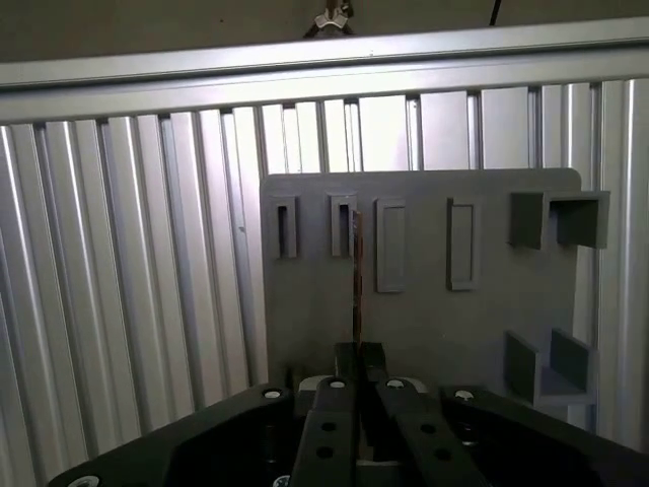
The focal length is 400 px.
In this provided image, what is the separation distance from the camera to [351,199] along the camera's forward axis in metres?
0.24

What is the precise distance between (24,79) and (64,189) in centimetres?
6.9

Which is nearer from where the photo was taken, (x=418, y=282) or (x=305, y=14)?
(x=418, y=282)

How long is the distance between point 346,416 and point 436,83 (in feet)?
0.73

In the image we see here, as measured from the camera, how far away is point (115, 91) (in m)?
0.25

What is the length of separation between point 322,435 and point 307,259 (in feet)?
0.56

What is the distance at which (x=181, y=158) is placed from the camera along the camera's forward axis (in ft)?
0.84

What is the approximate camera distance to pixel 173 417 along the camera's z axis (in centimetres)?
27.8

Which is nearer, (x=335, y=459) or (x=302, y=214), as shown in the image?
(x=335, y=459)

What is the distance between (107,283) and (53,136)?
0.327ft

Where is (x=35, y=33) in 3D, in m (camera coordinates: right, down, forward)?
(-0.697, -0.515, 0.956)

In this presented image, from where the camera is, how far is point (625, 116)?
0.839ft

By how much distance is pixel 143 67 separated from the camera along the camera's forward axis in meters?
0.25

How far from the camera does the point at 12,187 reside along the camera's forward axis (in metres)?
0.26

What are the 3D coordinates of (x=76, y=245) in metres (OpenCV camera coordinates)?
(-0.164, -0.002, 0.262)

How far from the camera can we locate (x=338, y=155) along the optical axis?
10.11 inches

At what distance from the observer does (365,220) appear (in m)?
0.25

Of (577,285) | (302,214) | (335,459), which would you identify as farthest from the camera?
(577,285)

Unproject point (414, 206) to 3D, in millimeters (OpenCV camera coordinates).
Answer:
(56, -26, 252)

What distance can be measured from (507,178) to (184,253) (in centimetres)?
21.5

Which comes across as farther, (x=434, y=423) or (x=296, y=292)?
(x=296, y=292)

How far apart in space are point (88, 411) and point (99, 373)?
1.20 inches

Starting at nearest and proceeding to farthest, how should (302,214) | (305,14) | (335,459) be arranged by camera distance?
(335,459), (302,214), (305,14)
